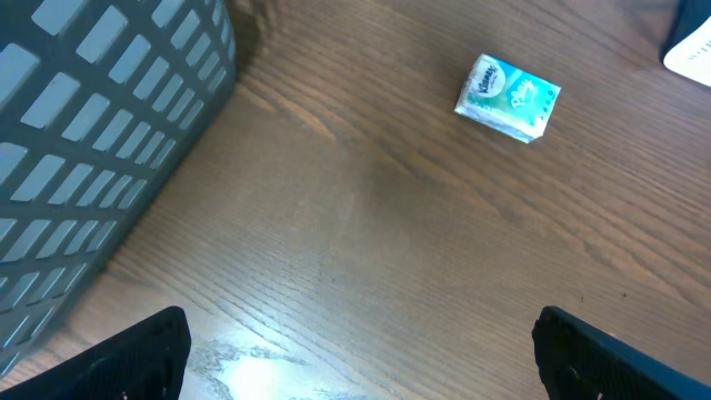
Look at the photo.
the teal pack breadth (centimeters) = 5.2
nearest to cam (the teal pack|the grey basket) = grey basket
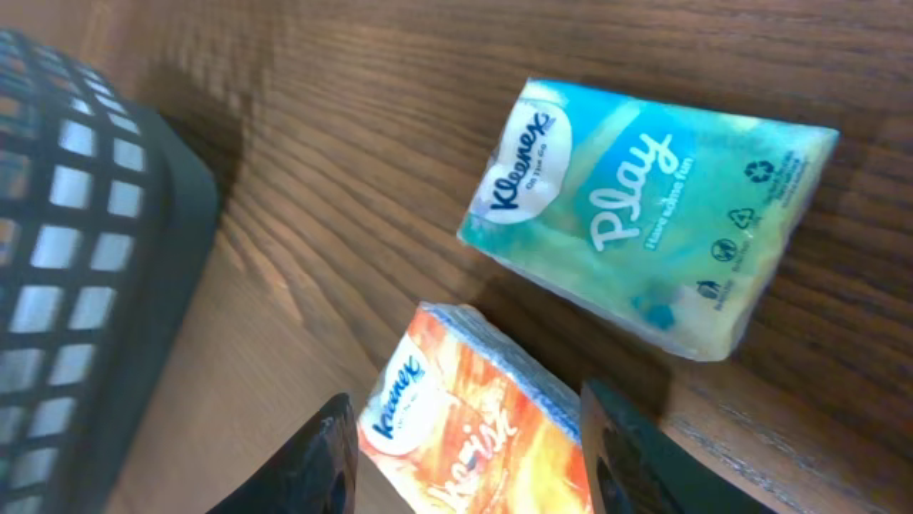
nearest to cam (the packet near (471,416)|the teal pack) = teal pack
